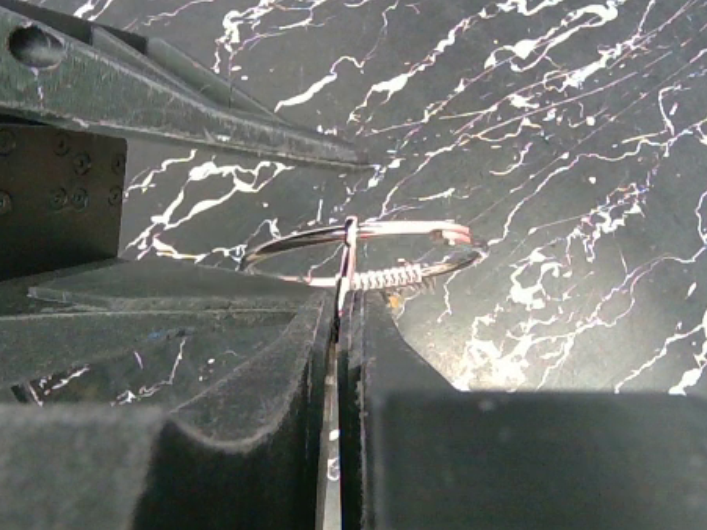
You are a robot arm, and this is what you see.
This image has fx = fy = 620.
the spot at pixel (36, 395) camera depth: 17.2 in
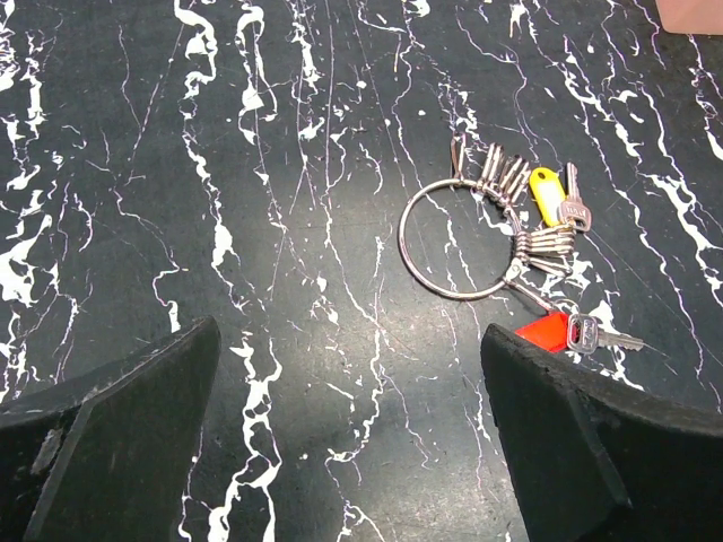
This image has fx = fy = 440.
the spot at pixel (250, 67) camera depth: 12.6 in
